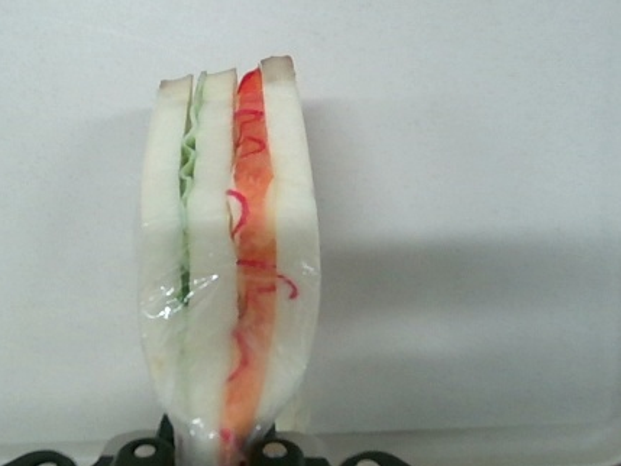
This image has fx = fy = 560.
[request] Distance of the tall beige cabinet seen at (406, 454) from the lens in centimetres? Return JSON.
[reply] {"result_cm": null}
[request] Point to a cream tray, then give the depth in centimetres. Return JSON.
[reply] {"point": [498, 90], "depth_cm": 24.6}
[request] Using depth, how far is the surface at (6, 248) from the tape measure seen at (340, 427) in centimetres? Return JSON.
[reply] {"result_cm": null}
